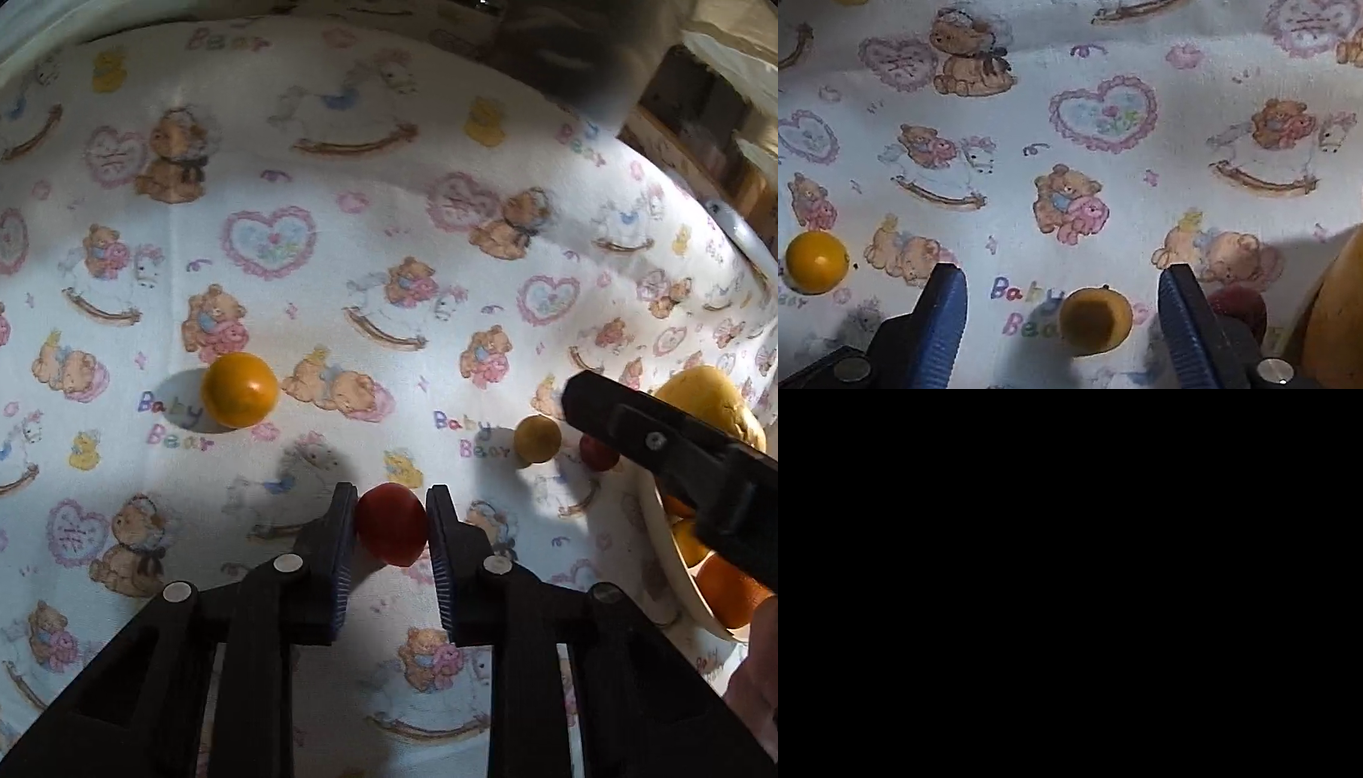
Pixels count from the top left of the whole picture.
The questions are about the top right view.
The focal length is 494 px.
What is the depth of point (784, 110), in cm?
18.7
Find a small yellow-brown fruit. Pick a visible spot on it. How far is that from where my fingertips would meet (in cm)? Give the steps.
Where the fingertips would meet: at (1064, 283), depth ≈ 12.9 cm
Small yellow-brown fruit: at (1095, 319), depth ≈ 15.3 cm
Ahead = object depth − fingertip depth = 15.3 − 12.9 = 2.4 cm
Right of the fingertips ≈ 1.0 cm
Down from the fingertips ≈ 1.9 cm
Distance = √(ahead² + right² + down²) = √(2.4² + 1.0² + 1.9²) = 3.2 cm
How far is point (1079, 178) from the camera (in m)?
0.19
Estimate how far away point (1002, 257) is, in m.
0.20
